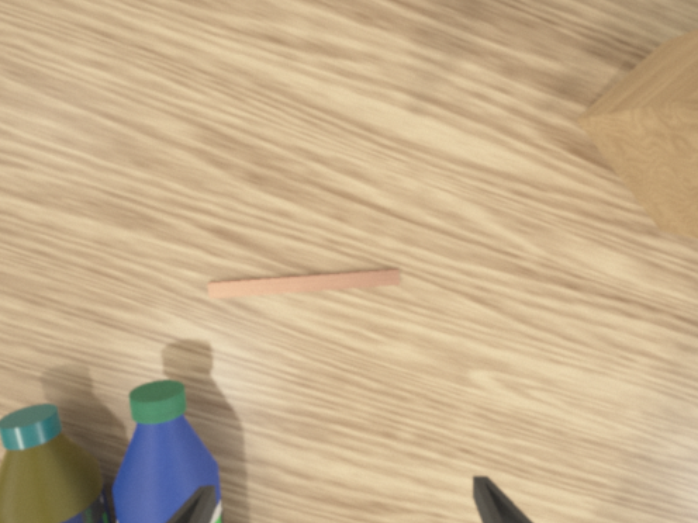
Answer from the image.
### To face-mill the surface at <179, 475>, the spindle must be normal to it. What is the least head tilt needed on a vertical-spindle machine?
44 deg

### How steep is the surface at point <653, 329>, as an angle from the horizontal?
0 deg

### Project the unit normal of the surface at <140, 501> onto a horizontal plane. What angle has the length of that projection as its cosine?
64 deg

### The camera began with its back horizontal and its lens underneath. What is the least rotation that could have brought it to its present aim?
11 deg

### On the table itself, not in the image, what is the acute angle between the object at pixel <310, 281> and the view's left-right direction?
4 deg

